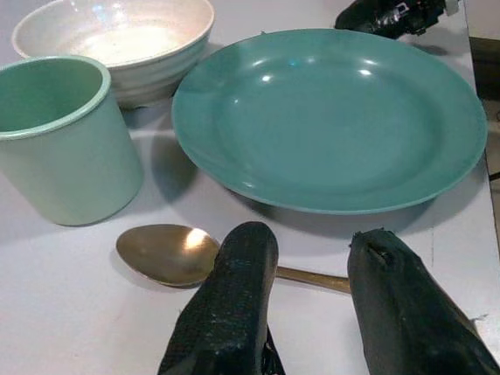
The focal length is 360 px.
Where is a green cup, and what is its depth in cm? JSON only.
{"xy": [68, 155], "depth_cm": 19.9}
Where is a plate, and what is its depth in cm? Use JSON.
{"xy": [333, 121], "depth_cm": 29.7}
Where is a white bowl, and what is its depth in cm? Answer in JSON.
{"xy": [149, 41], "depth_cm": 35.1}
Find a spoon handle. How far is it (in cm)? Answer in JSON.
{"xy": [330, 281], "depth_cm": 21.1}
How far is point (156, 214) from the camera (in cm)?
24.8
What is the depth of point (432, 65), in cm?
30.5
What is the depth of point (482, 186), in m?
0.259
